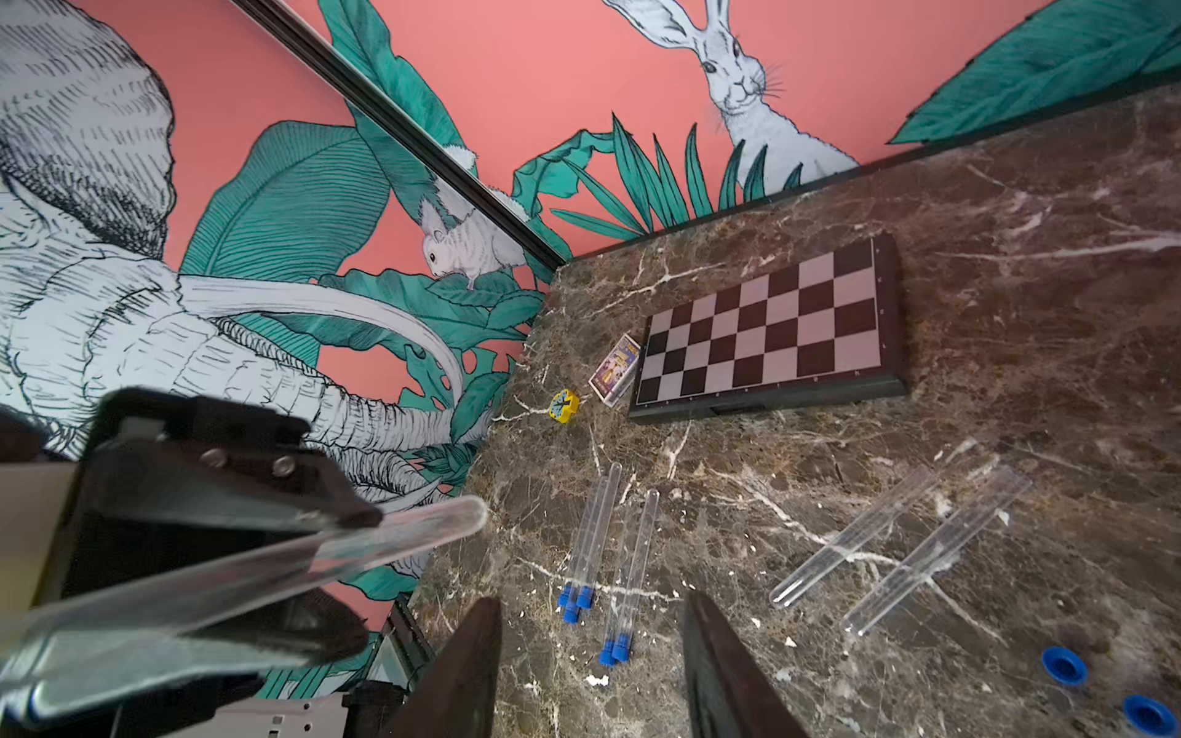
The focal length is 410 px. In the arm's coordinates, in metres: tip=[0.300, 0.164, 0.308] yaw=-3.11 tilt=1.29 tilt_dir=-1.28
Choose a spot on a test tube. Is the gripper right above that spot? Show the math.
Test tube: at (625, 628)
Spot straight below the gripper: (905, 719)
Offset right in the picture: about -0.220 m
Offset up in the picture: about 0.080 m
Picture right, in the arm's axes = (cos(yaw), sin(yaw)) = (cos(-3.11), sin(-3.11)) = (-1.000, -0.032)
Picture up, in the arm's axes = (-sin(yaw), cos(yaw)) = (0.032, -1.000)
Move = offset right * picture right + offset up * picture up = -0.220 * (-1.000, -0.032) + 0.080 * (0.032, -1.000) = (0.223, -0.073) m
Goal = tip + move = (0.300, 0.164) + (0.223, -0.073) = (0.523, 0.091) m
Distance to move = sqrt(0.223^2 + (-0.073)^2) = 0.235 m
Lined up (within 0.02 m)? 0.235 >= 0.02, so no
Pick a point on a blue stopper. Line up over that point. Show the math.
Blue stopper: at (1064, 665)
Spot straight below the gripper: (905, 719)
Offset right in the picture: about 0.086 m
Offset up in the picture: about 0.016 m
Picture right, in the arm's axes = (cos(yaw), sin(yaw)) = (cos(-3.11), sin(-3.11)) = (-1.000, -0.032)
Picture up, in the arm's axes = (-sin(yaw), cos(yaw)) = (0.032, -1.000)
Move = offset right * picture right + offset up * picture up = 0.086 * (-1.000, -0.032) + 0.016 * (0.032, -1.000) = (-0.085, -0.019) m
Goal = tip + move = (0.300, 0.164) + (-0.085, -0.019) = (0.215, 0.145) m
Distance to move = sqrt((-0.085)^2 + (-0.019)^2) = 0.087 m
Lined up before moving (within 0.02 m)? 0.087 >= 0.02, so no
